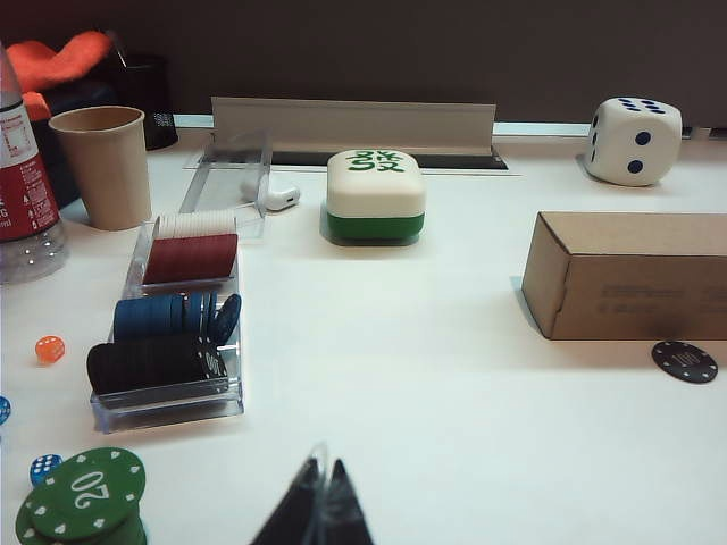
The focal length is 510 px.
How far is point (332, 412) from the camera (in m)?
0.293
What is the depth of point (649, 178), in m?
0.586
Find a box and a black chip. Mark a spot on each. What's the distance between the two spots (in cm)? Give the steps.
Box: pixel (609, 275), depth ≈ 32.9 cm
Black chip: pixel (683, 360), depth ≈ 33.8 cm
Gap in the image plane ≈ 7.6 cm
Depth gap = 33.8 - 32.9 = 0.9 cm
Distance = sqrt(gap in the image plane^2 + depth gap^2) = sqrt(7.6^2 + 0.9^2) = 7.7 cm
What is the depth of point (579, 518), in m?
0.243
